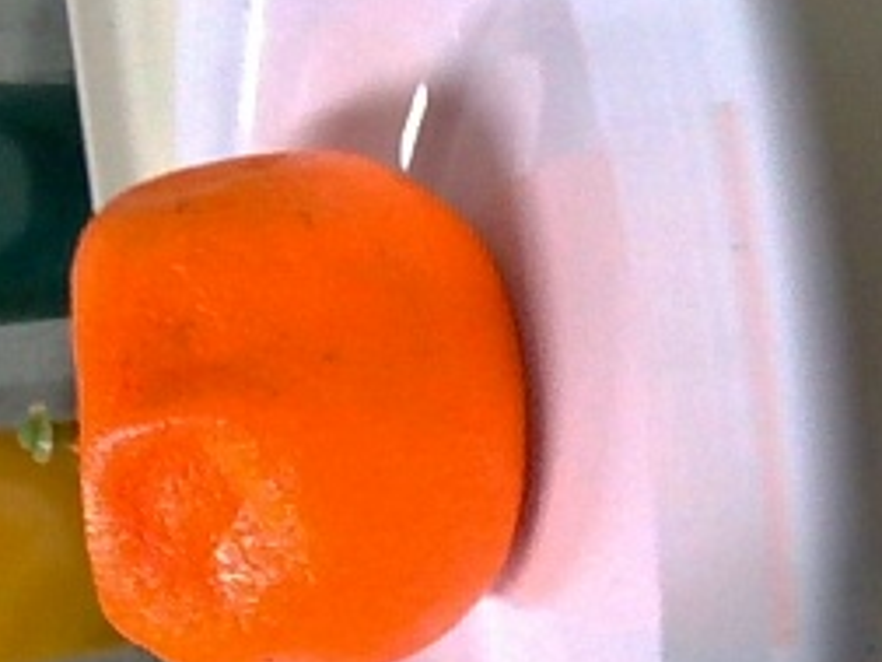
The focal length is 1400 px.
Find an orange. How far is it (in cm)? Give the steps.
Location: (295, 331)
Endpoints: (83, 429), (526, 405)
Size in pixels = √((526 - 83)² + (429 - 405)²) = 444 px
Real size ≈ 5.4 cm
Depth = focal length · real size / size in pixels = 1400 · 5.4 / 444 = 17.0 cm
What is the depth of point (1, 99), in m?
0.375
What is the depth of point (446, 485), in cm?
16.7
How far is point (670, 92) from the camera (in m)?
0.081
